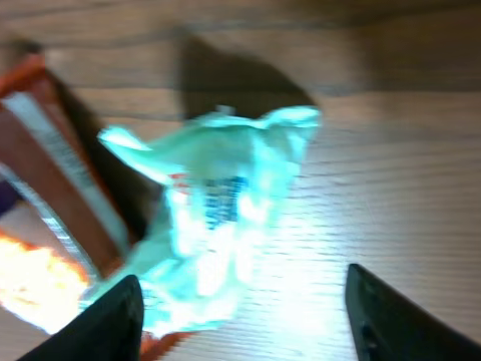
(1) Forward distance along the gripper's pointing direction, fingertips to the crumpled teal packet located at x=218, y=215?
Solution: 0.036 m ahead.
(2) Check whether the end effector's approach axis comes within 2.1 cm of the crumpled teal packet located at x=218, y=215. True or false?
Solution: True
